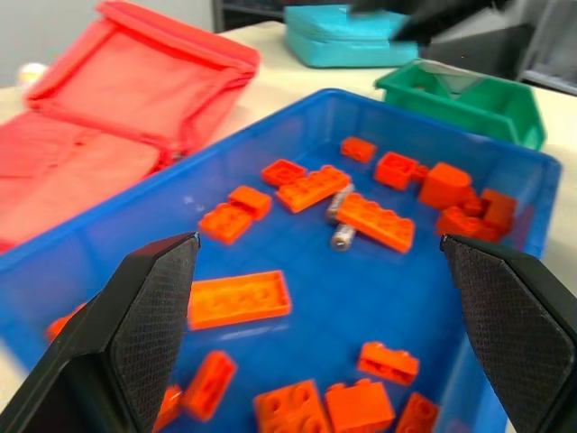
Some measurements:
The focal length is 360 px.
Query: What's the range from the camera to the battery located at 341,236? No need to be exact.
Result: 27 cm
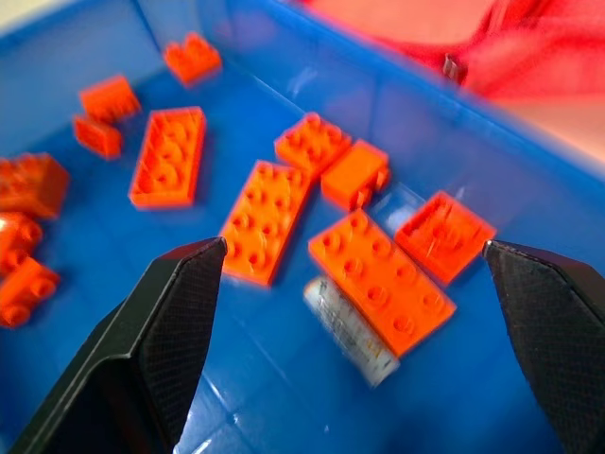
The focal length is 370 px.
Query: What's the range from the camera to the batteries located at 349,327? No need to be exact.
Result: 15 cm
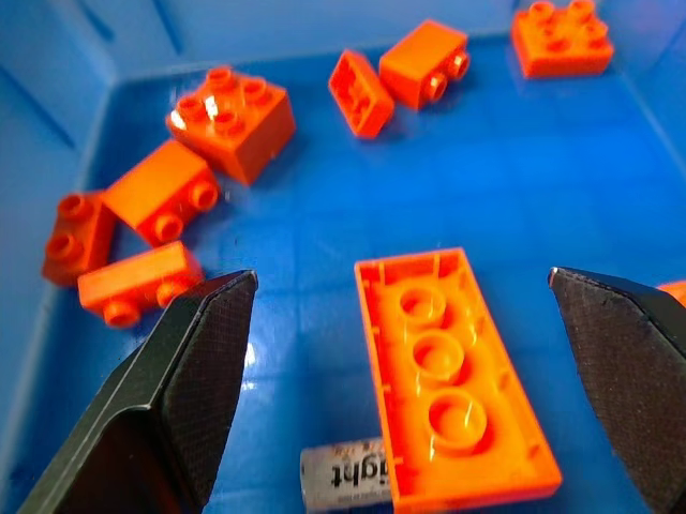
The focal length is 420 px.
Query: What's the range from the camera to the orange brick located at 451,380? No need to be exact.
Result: 10 cm
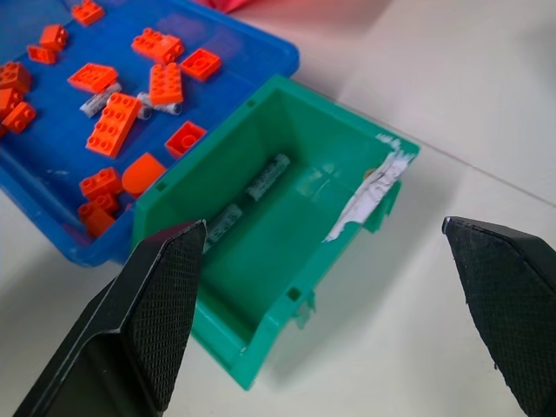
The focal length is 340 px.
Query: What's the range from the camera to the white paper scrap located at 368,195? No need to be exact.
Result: 21 cm
